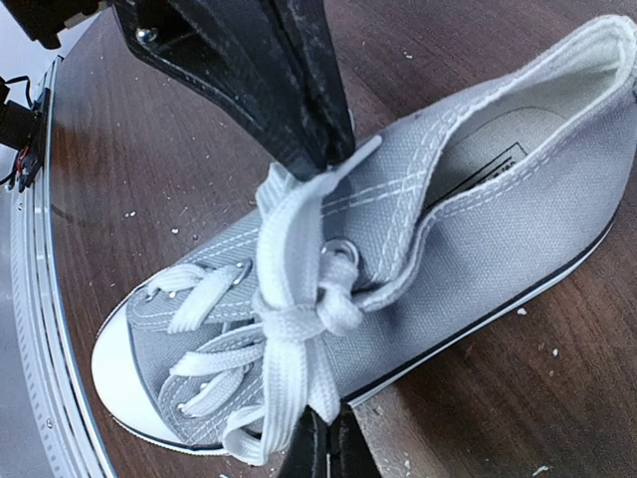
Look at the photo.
**Question:** From where this photo was taken, how far away is the surface at (280,409)? (Unit: m)
**Answer:** I'd say 0.074 m.

**Question:** From where this photo was taken, how far away is the surface at (556,167)? (Unit: m)
**Answer:** I'd say 0.075 m.

**Question:** From where this photo was taken, how far away is the surface at (247,91)? (Unit: m)
**Answer:** I'd say 0.062 m.

**Question:** From where this photo was taken, how far away is the surface at (396,105)? (Unit: m)
**Answer:** I'd say 0.148 m.

**Question:** From where this photo was taken, how far away is the surface at (217,277)? (Unit: m)
**Answer:** I'd say 0.094 m.

**Question:** From where this photo was taken, how far away is the surface at (65,353)? (Unit: m)
**Answer:** I'd say 0.219 m.

**Question:** How far into the scene is the surface at (570,247), counting from the camera? (Unit: m)
**Answer:** That's 0.081 m.

**Question:** I'd like to know the distance between the surface at (65,353) and the surface at (570,247). (Unit: m)
**Answer:** About 0.339 m.

